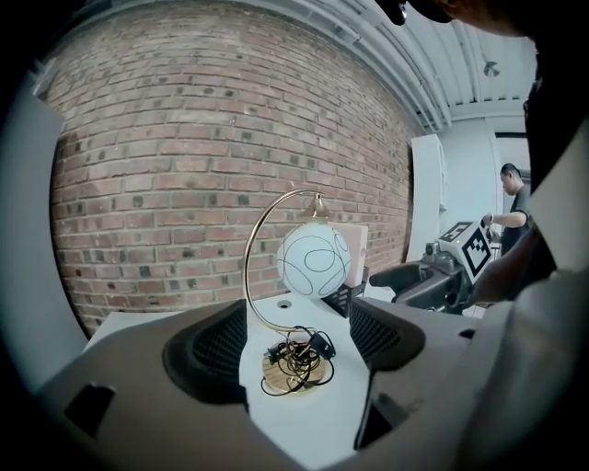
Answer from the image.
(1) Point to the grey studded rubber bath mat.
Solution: No grey studded rubber bath mat visible
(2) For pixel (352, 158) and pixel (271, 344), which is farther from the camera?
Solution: Pixel (352, 158)
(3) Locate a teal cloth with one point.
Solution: No teal cloth visible
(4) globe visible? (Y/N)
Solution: Y
